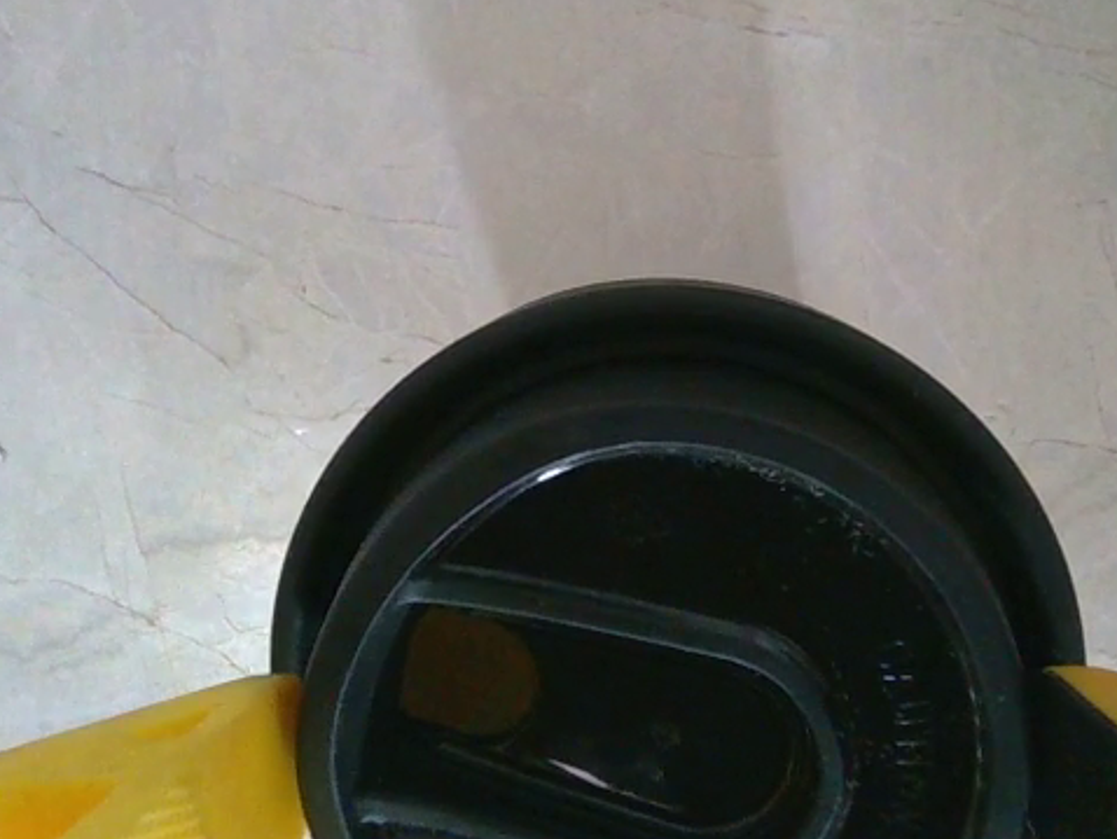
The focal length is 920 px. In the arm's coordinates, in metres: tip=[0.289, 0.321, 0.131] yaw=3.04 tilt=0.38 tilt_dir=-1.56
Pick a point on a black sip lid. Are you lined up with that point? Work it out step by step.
Black sip lid: at (667, 611)
Where the gripper would land: (669, 723)
Gap right in the image ≈ 0.001 m
Gap up in the image ≈ 0.014 m
Image right, in the arm's axes = (cos(yaw), sin(yaw)) = (cos(3.04), sin(3.04)) = (-0.995, 0.101)
Image up, in the arm's axes = (-sin(yaw), cos(yaw)) = (-0.101, -0.995)
Move = gap right × image right + gap up × image up = 0.001 × (-0.995, 0.101) + 0.014 × (-0.101, -0.995) = (-0.002, -0.014) m
Goal = tip + move = (0.289, 0.321) + (-0.002, -0.014) = (0.287, 0.307) m
Distance to move = √((-0.002)² + (-0.014)²) = 0.014 m
Lined up (within 0.02 m)? 0.014 < 0.02, so yes
